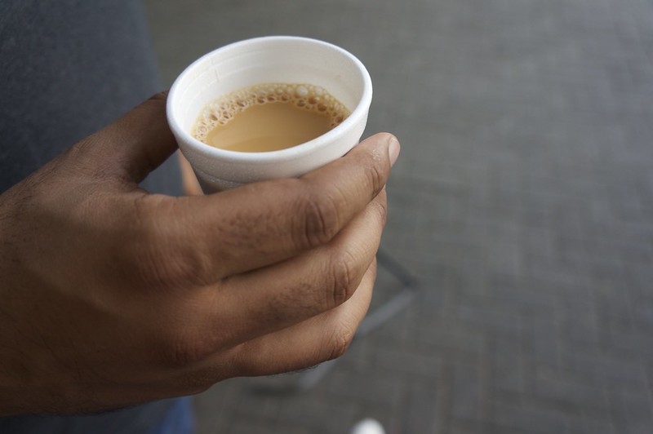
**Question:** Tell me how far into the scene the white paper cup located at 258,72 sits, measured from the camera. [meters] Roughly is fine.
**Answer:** Roughly 0.28 meters from the viewpoint.

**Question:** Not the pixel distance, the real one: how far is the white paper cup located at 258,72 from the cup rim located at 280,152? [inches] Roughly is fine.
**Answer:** Approximately 3 inches.

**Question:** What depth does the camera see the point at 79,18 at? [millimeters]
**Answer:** I'd say 313 millimeters.

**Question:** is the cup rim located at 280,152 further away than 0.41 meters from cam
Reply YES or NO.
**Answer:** NO

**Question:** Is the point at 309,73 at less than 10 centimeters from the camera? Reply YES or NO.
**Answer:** NO

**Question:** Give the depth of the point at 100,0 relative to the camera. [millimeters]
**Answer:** Estimated at 325 millimeters.

